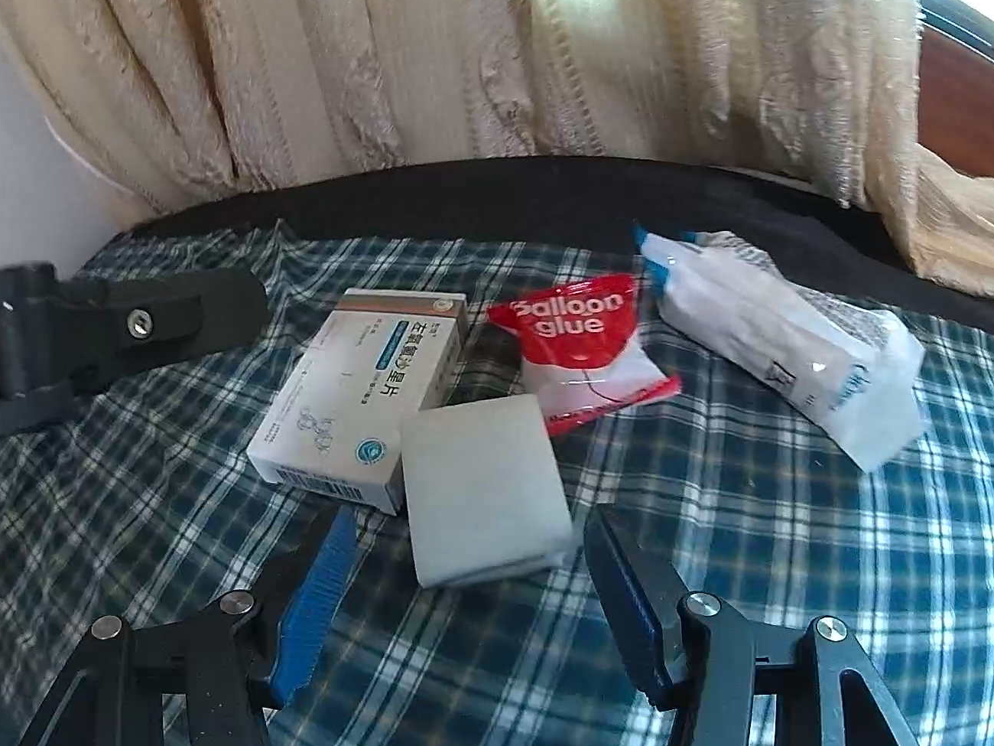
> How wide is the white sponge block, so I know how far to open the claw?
roughly 1.7 in
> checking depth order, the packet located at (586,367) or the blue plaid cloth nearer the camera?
the blue plaid cloth
